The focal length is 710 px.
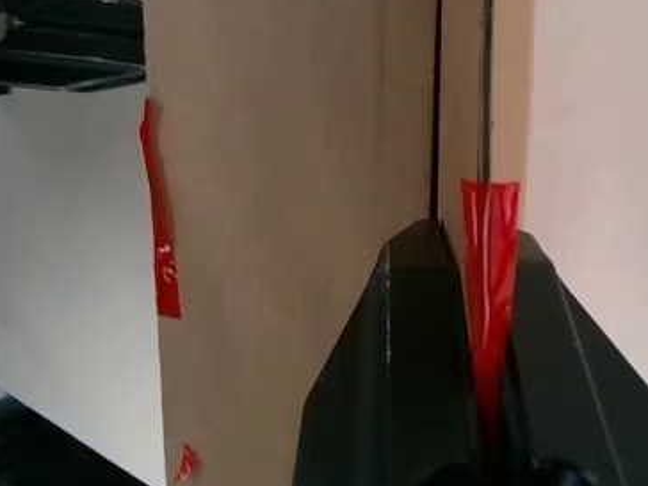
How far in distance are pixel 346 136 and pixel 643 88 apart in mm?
117

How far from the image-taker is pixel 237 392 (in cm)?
12.3

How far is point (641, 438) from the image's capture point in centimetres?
6.0

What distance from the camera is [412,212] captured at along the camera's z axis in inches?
4.04

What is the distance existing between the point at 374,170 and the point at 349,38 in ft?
0.07

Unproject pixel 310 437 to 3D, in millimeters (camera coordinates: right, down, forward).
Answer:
(-1, 17, 64)

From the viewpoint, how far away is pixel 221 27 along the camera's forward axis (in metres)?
0.11

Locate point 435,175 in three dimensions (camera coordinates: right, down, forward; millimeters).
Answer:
(16, -10, 101)

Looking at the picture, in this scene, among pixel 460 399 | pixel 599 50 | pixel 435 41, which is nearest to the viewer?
pixel 460 399

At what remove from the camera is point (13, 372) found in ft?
1.07

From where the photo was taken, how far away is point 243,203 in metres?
0.12

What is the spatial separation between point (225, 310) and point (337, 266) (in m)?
0.02

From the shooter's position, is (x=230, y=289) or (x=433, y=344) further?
(x=230, y=289)

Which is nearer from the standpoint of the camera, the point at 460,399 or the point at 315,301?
the point at 460,399

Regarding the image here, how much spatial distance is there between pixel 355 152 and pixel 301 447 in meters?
0.05

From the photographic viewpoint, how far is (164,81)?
0.12 metres

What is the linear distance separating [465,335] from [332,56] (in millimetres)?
57

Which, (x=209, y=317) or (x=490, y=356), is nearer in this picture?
(x=490, y=356)

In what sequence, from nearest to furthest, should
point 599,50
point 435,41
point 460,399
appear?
point 460,399
point 435,41
point 599,50

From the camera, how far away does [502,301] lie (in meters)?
0.07

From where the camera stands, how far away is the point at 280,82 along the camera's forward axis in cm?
11.2

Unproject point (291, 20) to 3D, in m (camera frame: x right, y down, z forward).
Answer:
(-0.005, -0.035, 0.109)

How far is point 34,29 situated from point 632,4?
0.16 metres
